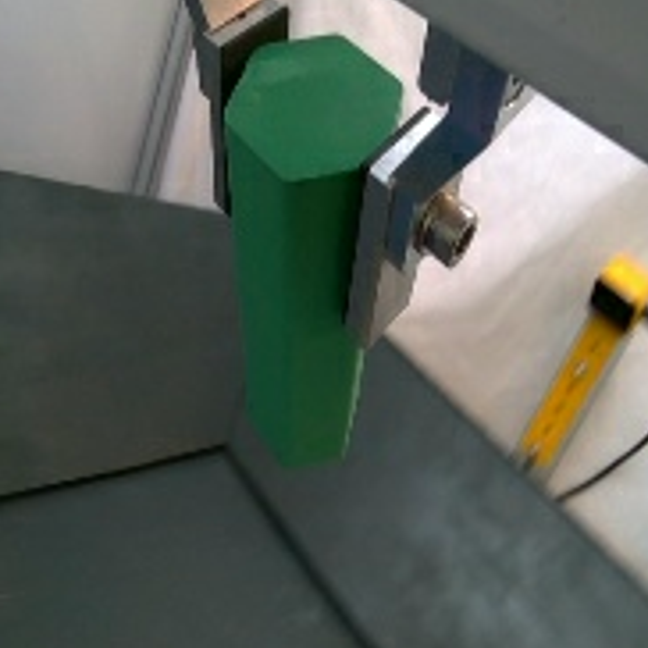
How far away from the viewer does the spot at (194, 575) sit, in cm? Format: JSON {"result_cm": 47.6}
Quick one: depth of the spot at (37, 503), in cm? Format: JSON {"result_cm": 44.5}
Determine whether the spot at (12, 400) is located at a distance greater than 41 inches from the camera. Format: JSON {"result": false}
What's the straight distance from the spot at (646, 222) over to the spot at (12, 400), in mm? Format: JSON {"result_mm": 609}
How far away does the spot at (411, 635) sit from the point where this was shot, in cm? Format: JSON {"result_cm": 51.0}
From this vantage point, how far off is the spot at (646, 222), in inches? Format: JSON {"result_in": 23.1}
